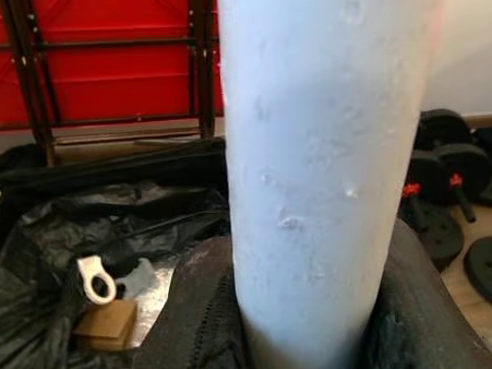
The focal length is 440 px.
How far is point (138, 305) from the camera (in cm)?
77.7
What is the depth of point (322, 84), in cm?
6.4
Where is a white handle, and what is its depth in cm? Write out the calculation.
Pixel: (91, 266)
Edge pixels: (92, 257), (104, 304)
Span in pixels = √((104 − 92)² + (304 − 257)²) = 49 px
Actual span ≈ 8.8 cm
Distance from the camera = focal length × actual span / span in pixels = 440 × 8.8 / 49 = 79.0 cm
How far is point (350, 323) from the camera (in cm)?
6.6
